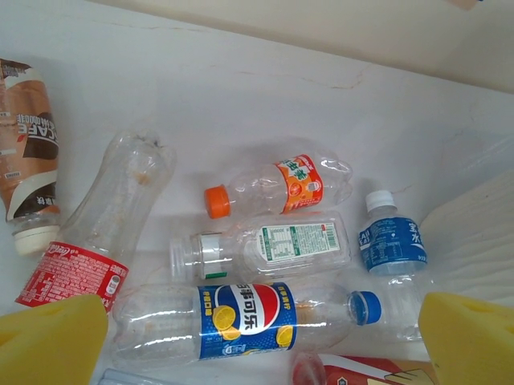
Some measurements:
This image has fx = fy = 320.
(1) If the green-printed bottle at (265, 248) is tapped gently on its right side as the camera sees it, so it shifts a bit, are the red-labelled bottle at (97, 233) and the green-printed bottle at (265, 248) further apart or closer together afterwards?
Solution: Closer together
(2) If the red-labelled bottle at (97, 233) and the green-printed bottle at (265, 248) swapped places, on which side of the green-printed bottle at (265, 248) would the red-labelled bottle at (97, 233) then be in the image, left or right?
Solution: Right
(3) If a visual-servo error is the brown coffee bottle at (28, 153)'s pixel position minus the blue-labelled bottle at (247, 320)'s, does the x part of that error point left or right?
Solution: Left
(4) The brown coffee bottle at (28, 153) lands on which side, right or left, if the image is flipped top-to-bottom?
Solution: Left
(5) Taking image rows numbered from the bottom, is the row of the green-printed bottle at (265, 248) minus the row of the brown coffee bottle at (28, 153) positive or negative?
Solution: Negative
